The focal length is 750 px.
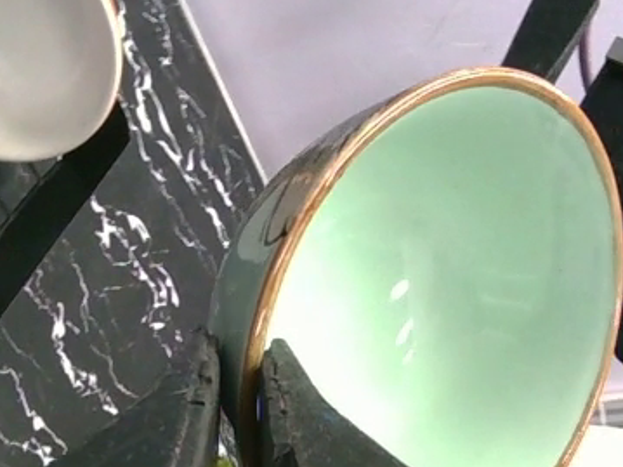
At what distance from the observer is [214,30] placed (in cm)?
73.0

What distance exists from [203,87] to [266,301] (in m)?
0.56

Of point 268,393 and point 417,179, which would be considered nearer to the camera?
point 268,393

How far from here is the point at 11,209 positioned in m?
0.41

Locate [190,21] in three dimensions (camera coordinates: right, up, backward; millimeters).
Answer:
(-112, 193, -684)

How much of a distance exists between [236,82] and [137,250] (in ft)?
0.96

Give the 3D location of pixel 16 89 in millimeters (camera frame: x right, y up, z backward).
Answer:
(-143, 70, -354)

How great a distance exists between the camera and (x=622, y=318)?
0.997ft

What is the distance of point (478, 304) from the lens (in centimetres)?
19.9

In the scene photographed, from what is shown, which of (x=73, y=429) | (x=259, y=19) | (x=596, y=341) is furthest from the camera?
(x=259, y=19)

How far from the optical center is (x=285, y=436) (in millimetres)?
90

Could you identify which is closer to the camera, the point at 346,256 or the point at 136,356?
the point at 346,256

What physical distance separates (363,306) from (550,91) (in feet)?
0.21

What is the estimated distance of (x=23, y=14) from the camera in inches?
13.29

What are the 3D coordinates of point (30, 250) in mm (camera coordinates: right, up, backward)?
(-157, -10, -406)

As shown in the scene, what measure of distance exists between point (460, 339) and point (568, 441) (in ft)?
0.12

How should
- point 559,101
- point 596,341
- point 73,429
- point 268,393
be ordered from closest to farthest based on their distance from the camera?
1. point 268,393
2. point 559,101
3. point 596,341
4. point 73,429

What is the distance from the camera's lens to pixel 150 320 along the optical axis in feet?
1.67

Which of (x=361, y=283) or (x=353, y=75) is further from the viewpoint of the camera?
(x=353, y=75)

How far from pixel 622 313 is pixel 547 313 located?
118 mm

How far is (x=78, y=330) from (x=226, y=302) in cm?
32.5

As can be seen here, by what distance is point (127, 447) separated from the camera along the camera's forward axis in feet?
0.28

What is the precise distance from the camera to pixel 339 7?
2.310 feet
